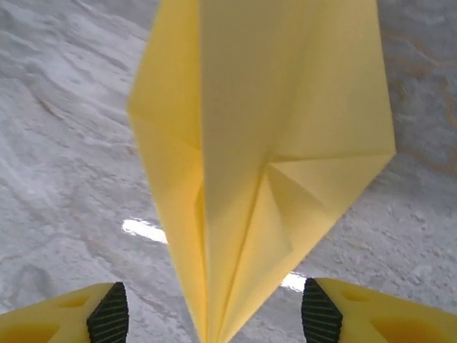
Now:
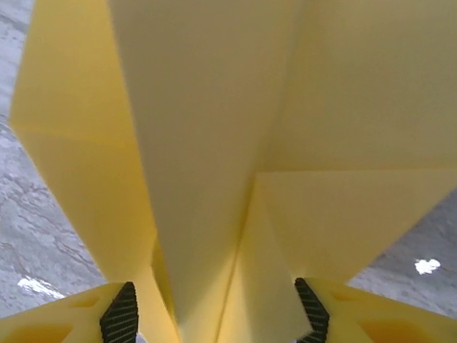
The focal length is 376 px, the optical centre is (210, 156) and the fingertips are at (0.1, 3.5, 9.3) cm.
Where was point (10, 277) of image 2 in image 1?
[75, 244]
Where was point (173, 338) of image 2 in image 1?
[197, 282]
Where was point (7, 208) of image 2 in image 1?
[82, 190]
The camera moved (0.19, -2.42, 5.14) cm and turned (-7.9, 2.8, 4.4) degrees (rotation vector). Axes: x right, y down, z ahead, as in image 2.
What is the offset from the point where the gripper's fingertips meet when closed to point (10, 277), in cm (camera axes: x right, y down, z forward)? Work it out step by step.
In image 1: (75, 244)
Lens distortion: small
Corrected for the turn = (75, 244) rotated by (7.9, -2.8, -4.4) degrees = (63, 202)
Parallax in y = 202 - 277 = -75 px
Pixels from centre = 202 - 156 = 46 px
Depth = (focal length * move down - pixels from centre * move ahead) / parallax = (376 * (-2.42) - 46 * 5.14) / (-75) = (-909.92 - 236.44) / (-75) = -1146.36 / (-75) = 15.3 cm
Right of the camera: about -8.3 cm
Down from the camera: about 5.0 cm
From the fingertips = (right, down, depth) - fingertips = (-8.3, 5.0, 15.3) - (0.1, 3.5, 9.3) = (-8.4, 1.5, 6.0) cm
Would the fingertips close on that exact spot? no
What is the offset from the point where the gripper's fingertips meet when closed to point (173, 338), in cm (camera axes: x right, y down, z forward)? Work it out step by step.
In image 1: (197, 282)
Lens distortion: small
Corrected for the turn = (197, 282) rotated by (7.9, -2.8, -4.4) degrees = (187, 228)
Parallax in y = 228 - 338 = -110 px
Pixels from centre = 228 - 156 = 72 px
Depth = (focal length * move down - pixels from centre * move ahead) / parallax = (376 * (-2.42) - 72 * 5.14) / (-110) = (-909.92 - 370.08) / (-110) = -1280 / (-110) = 11.6 cm
Right of the camera = (x - centre x) * depth / focal length = (173 - 210) * 11.6 / 376 = -1.1 cm
Down from the camera = (y - centre y) * depth / focal length = (338 - 156) * 11.6 / 376 = 5.6 cm
From the fingertips = (right, down, depth) - fingertips = (-1.1, 5.6, 11.6) - (0.1, 3.5, 9.3) = (-1.2, 2.1, 2.3) cm
Would the fingertips close on that exact spot? no
